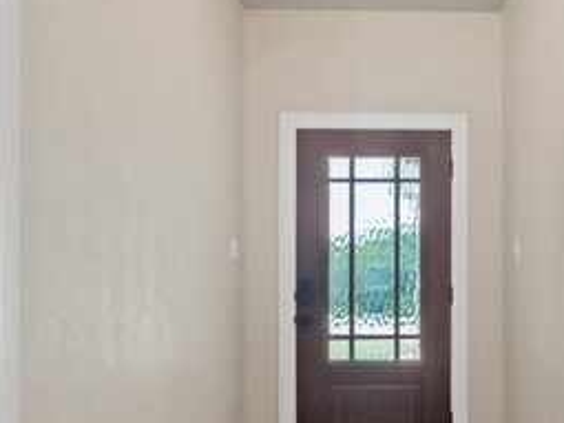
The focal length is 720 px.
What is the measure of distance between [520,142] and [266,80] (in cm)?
147

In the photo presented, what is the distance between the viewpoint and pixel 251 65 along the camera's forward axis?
414cm

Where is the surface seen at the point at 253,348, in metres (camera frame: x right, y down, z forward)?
(-0.15, 0.77, 4.07)

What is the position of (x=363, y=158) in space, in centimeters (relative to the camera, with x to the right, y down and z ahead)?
(47, -30, 404)

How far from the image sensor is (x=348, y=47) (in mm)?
4086

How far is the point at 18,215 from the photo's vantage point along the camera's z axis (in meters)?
1.51

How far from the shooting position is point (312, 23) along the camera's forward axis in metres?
4.11

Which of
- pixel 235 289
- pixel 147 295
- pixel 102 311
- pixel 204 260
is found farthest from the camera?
pixel 235 289

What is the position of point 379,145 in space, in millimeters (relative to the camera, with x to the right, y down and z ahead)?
(555, -369, 4019)

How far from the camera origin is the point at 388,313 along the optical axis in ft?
13.1

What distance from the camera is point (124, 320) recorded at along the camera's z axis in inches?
84.0

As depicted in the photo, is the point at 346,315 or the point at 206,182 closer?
the point at 206,182

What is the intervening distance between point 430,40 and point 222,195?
151 cm

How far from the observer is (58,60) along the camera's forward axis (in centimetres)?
173

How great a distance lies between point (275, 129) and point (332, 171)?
0.40 metres

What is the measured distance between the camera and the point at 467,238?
3923 millimetres

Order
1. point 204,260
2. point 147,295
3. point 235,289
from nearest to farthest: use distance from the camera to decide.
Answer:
1. point 147,295
2. point 204,260
3. point 235,289

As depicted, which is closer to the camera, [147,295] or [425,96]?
[147,295]

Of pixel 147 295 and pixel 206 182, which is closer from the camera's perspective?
pixel 147 295

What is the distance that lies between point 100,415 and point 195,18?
171 centimetres

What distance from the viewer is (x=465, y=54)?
158 inches

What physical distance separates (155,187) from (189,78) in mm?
639

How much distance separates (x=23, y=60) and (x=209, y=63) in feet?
5.82
